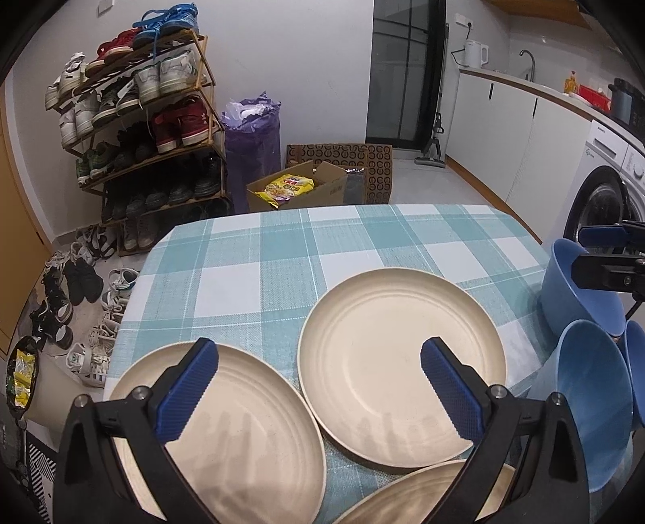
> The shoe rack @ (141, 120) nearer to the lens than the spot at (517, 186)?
Yes.
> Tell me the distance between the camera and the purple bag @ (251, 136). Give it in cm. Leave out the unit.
65.2
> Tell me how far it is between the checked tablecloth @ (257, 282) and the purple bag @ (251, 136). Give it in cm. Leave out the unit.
57.4
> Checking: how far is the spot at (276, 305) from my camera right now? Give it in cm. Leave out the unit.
25.6
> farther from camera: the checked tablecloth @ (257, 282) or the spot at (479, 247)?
spot at (479, 247)
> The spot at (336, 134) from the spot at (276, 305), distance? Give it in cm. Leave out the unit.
98.7
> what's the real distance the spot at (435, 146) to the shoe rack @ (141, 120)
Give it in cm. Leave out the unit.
194.1
